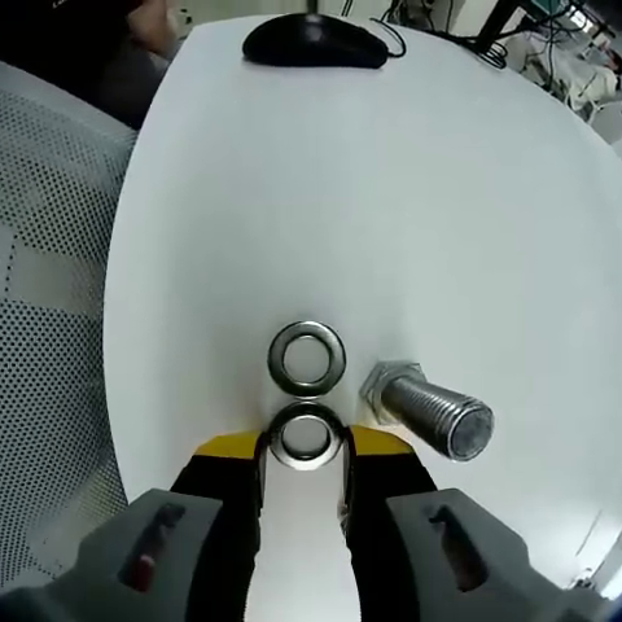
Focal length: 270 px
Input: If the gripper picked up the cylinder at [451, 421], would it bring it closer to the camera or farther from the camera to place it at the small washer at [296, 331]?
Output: farther
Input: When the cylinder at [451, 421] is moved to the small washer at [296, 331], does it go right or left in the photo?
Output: left
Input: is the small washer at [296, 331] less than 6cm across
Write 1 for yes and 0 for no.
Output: 1
